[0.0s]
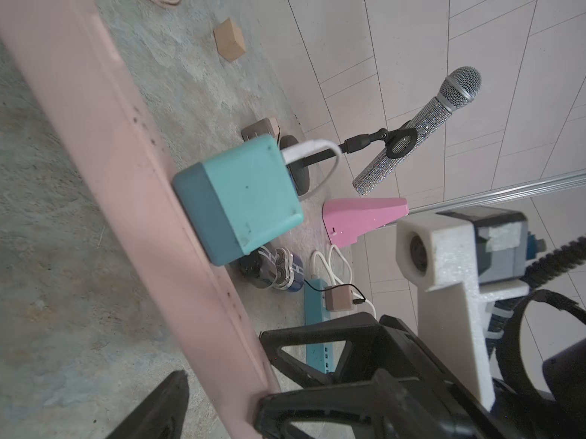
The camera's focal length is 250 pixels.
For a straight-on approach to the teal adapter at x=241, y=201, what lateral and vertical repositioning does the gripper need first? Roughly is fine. 1 cm to the left and 6 cm up
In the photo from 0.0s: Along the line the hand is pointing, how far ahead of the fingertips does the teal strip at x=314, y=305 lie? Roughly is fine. ~27 cm
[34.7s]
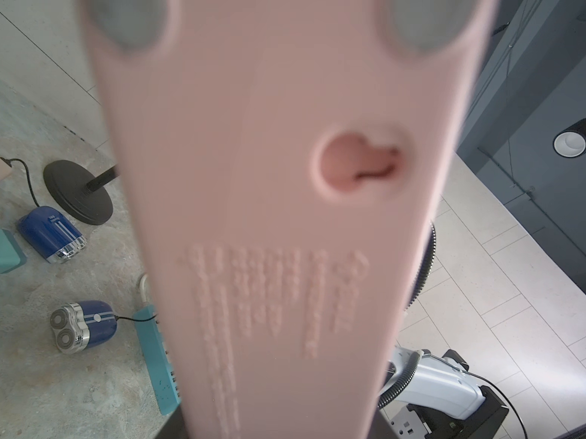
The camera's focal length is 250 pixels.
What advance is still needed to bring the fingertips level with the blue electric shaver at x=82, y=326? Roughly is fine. ~16 cm
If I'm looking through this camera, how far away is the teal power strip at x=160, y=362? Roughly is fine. ~38 cm
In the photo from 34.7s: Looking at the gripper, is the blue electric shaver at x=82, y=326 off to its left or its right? left
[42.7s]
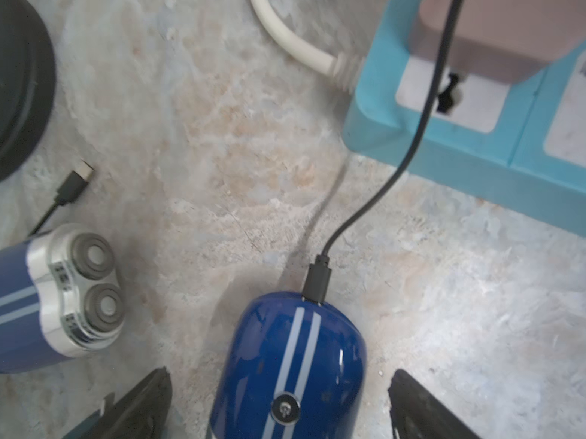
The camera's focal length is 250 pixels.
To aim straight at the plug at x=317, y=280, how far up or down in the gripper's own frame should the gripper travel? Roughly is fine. 3 cm up
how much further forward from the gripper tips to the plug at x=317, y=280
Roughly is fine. ~2 cm
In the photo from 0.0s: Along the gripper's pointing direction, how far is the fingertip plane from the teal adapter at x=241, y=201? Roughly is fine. ~3 cm
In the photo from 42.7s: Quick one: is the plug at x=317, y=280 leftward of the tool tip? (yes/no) no
